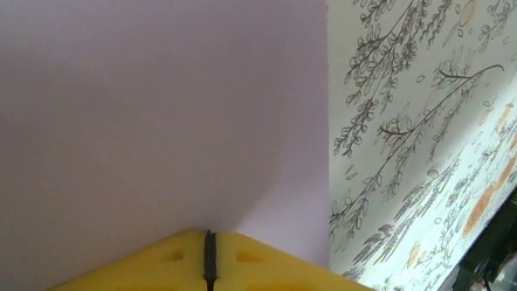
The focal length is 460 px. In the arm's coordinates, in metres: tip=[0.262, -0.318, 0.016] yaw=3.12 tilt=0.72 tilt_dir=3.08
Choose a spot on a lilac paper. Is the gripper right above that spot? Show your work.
Lilac paper: pixel (98, 87)
Spot straight below the gripper: (204, 249)
Gap right in the image ≈ -0.019 m
Gap up in the image ≈ 0.046 m
Image right, in the arm's axes = (cos(yaw), sin(yaw)) = (cos(3.12), sin(3.12)) = (-1.000, 0.022)
Image up, in the arm's axes = (-sin(yaw), cos(yaw)) = (-0.022, -1.000)
Move = gap right × image right + gap up × image up = -0.019 × (-1.000, 0.022) + 0.046 × (-0.022, -1.000) = (0.018, -0.046) m
New position = tip + move = (0.262, -0.318) + (0.018, -0.046) = (0.280, -0.364) m
Distance to move = √(0.018² + (-0.046)²) = 0.049 m
Lined up (within 0.02 m)? 0.049 ≥ 0.02, so no
